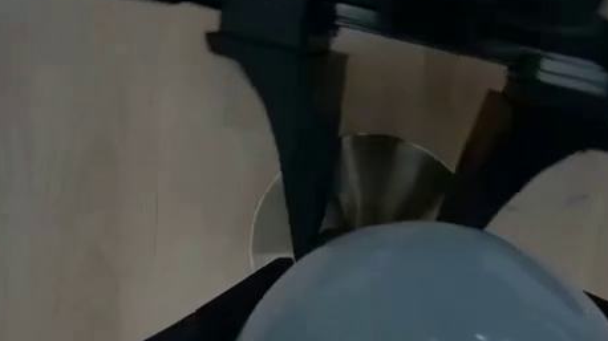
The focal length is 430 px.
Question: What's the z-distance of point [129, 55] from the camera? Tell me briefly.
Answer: Close to 0.197 meters.

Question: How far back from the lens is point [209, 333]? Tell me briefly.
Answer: About 0.067 meters from the camera.

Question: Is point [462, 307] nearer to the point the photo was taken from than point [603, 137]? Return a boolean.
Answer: true

